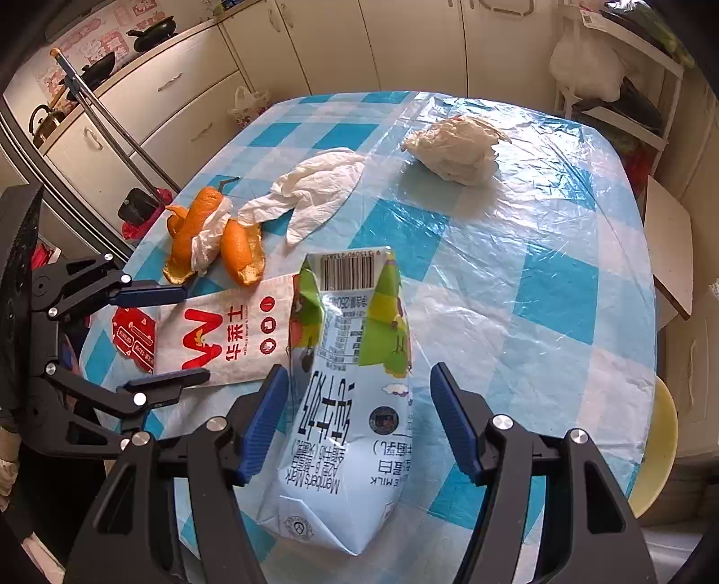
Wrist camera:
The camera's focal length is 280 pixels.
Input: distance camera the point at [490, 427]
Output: ~7.1 cm
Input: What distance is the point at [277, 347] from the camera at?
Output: ~15.7 cm
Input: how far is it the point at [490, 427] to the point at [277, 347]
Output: ~12.3 cm
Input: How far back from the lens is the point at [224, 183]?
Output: ~26.6 cm
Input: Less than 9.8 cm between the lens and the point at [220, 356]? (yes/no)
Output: No
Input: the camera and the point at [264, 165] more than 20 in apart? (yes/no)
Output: No
